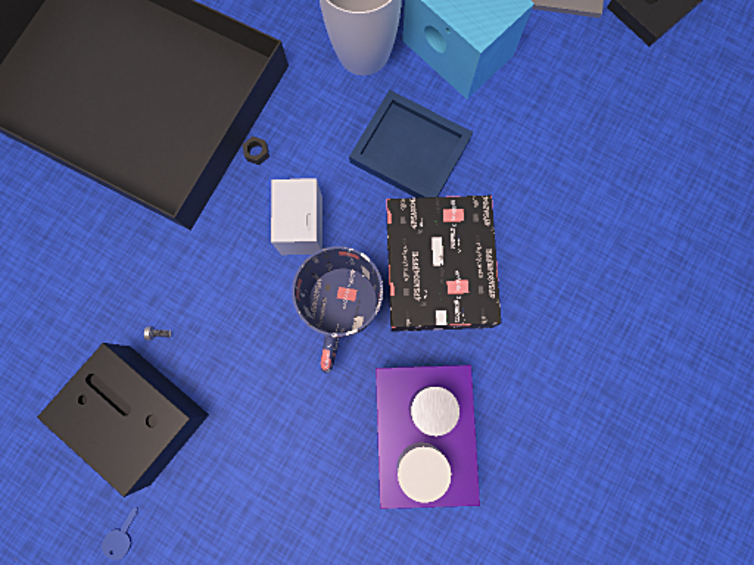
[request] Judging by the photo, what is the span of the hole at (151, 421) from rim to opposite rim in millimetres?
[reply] 12
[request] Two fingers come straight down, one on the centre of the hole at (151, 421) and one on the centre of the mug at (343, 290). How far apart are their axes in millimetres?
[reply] 211
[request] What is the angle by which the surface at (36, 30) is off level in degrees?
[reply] 1
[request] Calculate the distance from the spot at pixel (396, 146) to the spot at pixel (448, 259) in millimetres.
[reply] 152
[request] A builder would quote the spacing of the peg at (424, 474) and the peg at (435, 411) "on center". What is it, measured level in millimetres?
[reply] 53
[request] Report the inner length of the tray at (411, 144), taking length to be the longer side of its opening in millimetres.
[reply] 88
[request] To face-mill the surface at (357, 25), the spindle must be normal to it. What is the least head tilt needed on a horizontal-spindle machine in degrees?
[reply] 1
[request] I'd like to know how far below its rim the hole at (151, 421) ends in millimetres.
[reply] 6
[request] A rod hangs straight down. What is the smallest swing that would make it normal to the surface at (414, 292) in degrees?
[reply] 0
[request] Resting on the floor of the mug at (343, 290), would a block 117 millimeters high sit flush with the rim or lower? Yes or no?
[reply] No
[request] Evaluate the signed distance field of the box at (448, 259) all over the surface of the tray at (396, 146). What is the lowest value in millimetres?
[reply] 5
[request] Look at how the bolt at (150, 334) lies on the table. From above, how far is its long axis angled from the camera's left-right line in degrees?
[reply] 1
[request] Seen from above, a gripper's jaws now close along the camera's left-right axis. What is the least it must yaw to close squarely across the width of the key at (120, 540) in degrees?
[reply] 30
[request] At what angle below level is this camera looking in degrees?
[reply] 80
